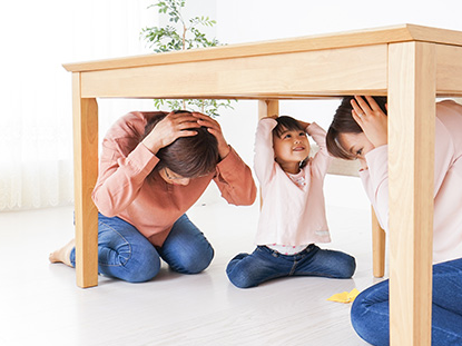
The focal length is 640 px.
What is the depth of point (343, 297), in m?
1.572
